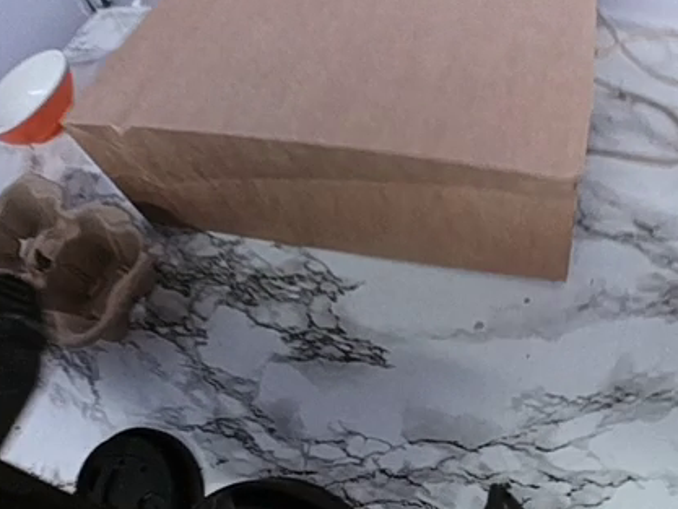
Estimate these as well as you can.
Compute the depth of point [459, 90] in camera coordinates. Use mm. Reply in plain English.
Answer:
Point [459, 90] sits about 252 mm away.
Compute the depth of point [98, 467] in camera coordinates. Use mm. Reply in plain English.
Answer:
Point [98, 467] sits about 308 mm away.
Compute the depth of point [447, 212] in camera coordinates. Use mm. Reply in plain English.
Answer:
Point [447, 212] sits about 305 mm away.
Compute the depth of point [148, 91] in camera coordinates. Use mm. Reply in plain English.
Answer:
Point [148, 91] sits about 320 mm away.
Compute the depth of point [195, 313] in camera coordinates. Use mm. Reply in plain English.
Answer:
Point [195, 313] sits about 370 mm away.
